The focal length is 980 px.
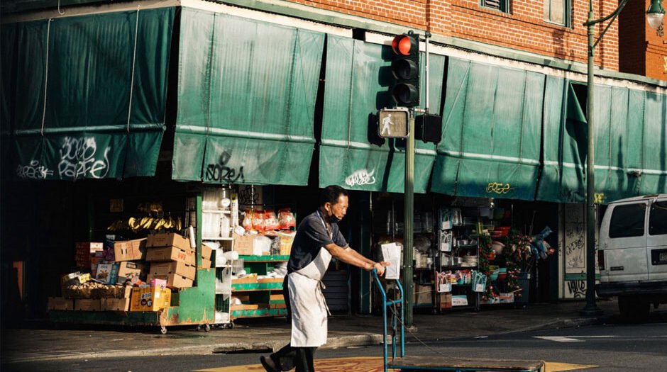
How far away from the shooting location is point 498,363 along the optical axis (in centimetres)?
779

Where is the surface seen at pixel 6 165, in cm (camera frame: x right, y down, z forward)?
(-107, -7, 322)

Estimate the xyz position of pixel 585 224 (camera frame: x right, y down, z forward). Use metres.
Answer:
(6.16, 0.94, 24.02)

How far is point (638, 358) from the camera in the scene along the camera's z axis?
11.1m

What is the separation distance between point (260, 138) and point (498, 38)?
743 cm

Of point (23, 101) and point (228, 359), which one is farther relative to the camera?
point (23, 101)

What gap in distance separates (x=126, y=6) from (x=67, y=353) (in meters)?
5.71

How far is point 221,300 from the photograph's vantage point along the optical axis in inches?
629

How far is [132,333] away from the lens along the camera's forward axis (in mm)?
14883

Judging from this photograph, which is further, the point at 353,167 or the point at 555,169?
the point at 555,169

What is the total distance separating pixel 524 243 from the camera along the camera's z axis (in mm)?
21578

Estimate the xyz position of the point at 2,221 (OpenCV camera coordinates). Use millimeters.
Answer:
(-1039, 111, 3088)

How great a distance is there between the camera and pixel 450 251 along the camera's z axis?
2022 centimetres

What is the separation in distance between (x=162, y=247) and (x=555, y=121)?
996 centimetres

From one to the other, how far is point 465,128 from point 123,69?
7.24 meters

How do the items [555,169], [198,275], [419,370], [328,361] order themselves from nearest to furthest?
[419,370], [328,361], [198,275], [555,169]

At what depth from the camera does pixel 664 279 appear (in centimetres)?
1692

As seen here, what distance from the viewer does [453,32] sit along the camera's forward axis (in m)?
19.8

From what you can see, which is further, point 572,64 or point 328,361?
point 572,64

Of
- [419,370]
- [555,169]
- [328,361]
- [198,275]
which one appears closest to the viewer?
[419,370]

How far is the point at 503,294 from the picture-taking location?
21.2 metres

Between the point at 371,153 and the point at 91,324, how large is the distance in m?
5.59

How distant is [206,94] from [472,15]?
7673 millimetres
